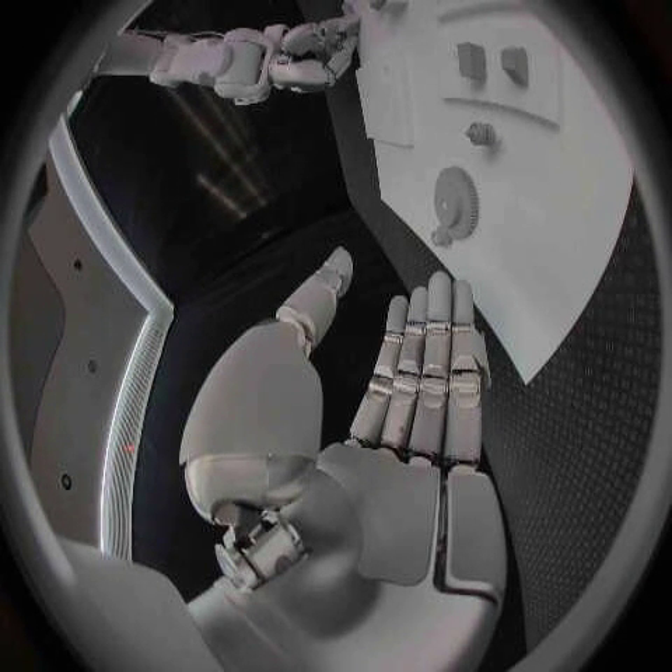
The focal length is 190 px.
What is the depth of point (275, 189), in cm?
109.6
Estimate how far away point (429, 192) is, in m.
0.208
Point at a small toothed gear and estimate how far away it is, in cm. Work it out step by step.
Pixel: (455, 196)
Edges: (454, 238), (458, 166)
Span in pixels = √((458 − 454)² + (238 − 166)²) = 72 px
Real span ≈ 6.0 cm
Distance = focal length × real span ÷ span in pixels = 190 × 6.0 ÷ 72 = 15.8 cm
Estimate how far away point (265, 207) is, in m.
1.164
